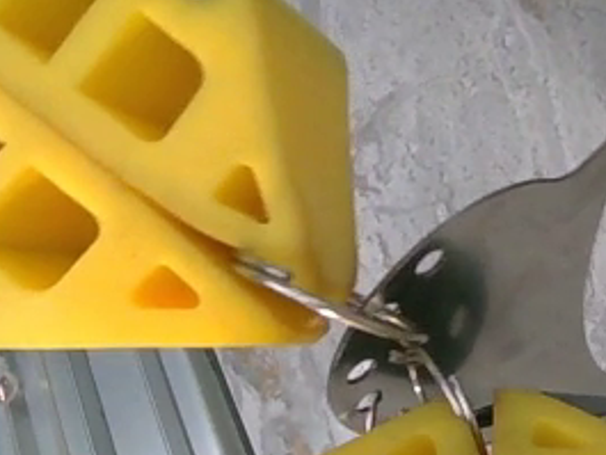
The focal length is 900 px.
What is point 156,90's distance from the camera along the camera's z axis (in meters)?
0.101

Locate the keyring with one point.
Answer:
(364, 314)

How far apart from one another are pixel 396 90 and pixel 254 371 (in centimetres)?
11.2

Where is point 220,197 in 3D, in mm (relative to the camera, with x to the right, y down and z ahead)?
(-8, -3, 96)

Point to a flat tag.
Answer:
[520, 268]

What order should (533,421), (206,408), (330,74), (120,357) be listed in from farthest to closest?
(120,357) → (206,408) → (330,74) → (533,421)

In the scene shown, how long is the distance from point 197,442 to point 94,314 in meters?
0.246

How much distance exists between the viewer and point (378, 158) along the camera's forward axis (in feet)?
1.068

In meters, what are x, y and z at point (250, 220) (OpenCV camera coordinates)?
(-0.005, -0.001, 0.096)

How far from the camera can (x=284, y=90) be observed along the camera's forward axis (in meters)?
0.097

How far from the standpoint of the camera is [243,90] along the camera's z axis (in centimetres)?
9.4

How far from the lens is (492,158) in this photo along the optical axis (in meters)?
0.299

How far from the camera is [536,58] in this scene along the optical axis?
30.1 cm

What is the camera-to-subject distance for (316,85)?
10.3 cm

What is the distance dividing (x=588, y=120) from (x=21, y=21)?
0.730 feet

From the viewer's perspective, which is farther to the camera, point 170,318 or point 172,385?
point 172,385

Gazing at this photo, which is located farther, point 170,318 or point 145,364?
point 145,364

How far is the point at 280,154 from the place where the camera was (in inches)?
3.72
